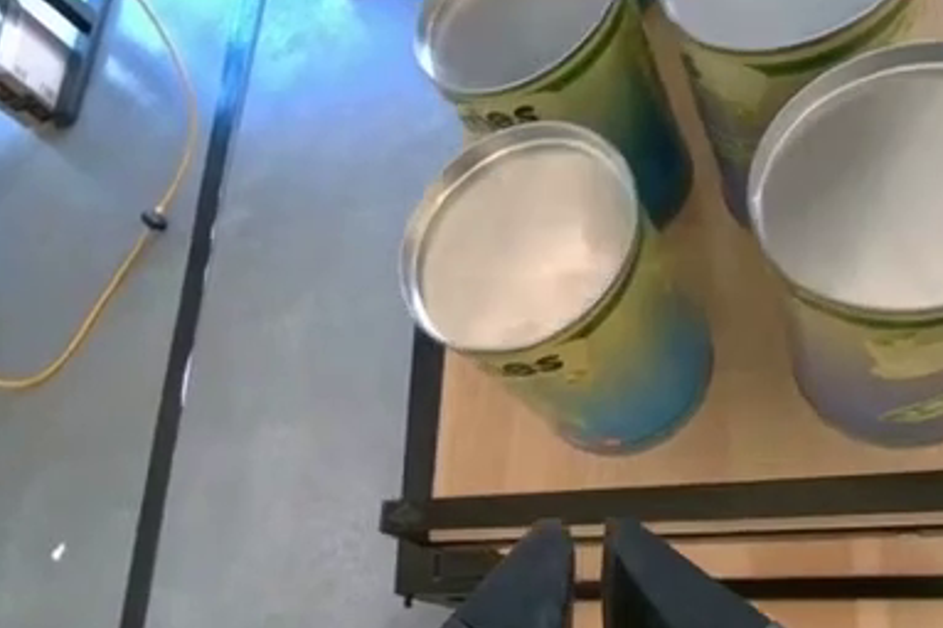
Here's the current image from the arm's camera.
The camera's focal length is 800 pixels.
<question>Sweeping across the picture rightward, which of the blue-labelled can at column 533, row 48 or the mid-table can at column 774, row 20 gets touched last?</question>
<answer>the mid-table can</answer>
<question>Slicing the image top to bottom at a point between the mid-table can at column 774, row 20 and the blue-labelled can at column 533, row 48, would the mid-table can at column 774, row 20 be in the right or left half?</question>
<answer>right</answer>
